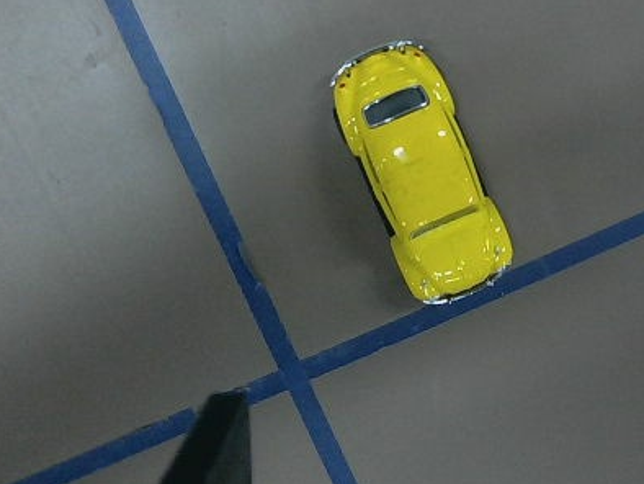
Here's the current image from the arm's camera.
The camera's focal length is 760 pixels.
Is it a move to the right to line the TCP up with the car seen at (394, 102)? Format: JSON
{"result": false}
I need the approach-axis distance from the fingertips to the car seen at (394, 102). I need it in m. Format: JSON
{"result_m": 0.144}
